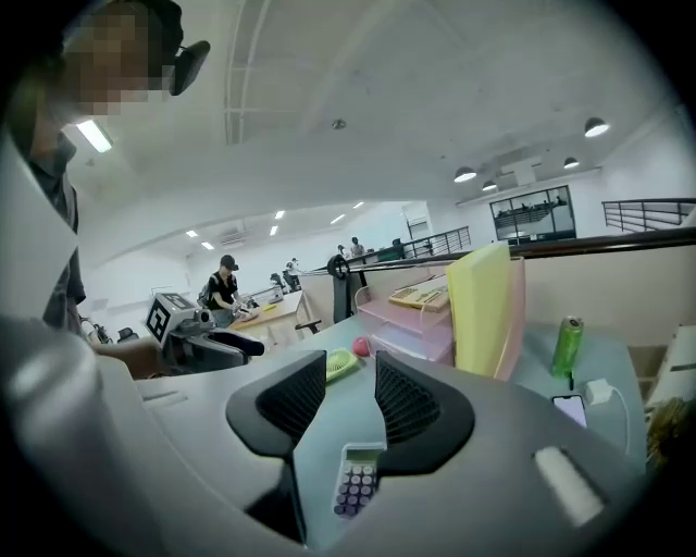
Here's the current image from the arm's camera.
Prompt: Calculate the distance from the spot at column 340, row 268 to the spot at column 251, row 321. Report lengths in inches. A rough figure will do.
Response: 47 inches

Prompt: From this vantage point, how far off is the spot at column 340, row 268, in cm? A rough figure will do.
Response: 113 centimeters

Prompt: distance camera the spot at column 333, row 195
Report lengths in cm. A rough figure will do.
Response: 297 centimeters

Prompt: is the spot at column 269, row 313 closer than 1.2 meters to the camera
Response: nope

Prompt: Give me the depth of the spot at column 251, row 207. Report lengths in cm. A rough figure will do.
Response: 230 centimeters

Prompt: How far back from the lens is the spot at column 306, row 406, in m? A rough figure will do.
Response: 0.07 meters

